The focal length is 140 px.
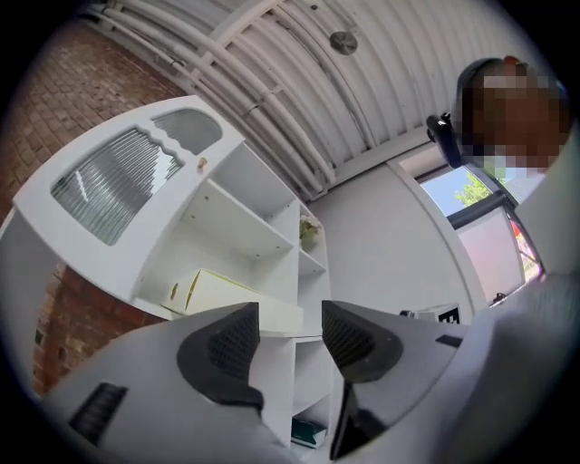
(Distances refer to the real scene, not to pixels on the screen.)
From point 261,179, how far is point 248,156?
136 mm

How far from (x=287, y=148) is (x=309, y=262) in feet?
3.249

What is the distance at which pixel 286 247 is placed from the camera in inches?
22.24

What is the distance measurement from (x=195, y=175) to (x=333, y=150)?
164.2 cm

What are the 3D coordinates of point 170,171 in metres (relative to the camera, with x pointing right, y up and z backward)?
(-0.272, 0.136, -0.238)

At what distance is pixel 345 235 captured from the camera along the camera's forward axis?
1.166 m

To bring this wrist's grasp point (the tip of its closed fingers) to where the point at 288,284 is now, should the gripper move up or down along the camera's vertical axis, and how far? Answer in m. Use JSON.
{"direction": "down", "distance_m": 0.136}

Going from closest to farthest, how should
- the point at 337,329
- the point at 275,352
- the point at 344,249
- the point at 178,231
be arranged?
the point at 337,329 → the point at 275,352 → the point at 178,231 → the point at 344,249

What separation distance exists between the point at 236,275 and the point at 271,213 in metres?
0.439

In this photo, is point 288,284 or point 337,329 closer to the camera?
point 337,329

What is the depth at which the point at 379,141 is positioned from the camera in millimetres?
1316

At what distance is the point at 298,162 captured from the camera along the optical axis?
46.77 inches

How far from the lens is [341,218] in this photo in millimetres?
1304

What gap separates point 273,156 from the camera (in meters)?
1.186

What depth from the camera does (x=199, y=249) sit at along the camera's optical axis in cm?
46.8

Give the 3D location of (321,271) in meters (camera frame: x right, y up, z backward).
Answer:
(0.168, -0.223, -0.739)

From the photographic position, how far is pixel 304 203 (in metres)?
1.729

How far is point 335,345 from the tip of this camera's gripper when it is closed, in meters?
0.048

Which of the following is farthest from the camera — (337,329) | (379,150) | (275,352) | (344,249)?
(379,150)

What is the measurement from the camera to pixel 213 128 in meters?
0.393

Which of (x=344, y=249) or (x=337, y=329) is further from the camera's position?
(x=344, y=249)

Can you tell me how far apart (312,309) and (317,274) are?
19.4 centimetres

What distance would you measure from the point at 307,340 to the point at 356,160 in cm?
177.9

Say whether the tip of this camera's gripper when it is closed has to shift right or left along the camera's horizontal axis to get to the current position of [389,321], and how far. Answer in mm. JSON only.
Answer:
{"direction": "right", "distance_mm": 41}

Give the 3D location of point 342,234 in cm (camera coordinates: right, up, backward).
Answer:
(45.9, -2.6, -119.4)

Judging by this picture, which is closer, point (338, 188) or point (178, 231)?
point (178, 231)

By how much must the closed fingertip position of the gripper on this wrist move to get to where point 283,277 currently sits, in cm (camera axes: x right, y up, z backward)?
(-3.8, -12.3, -39.6)
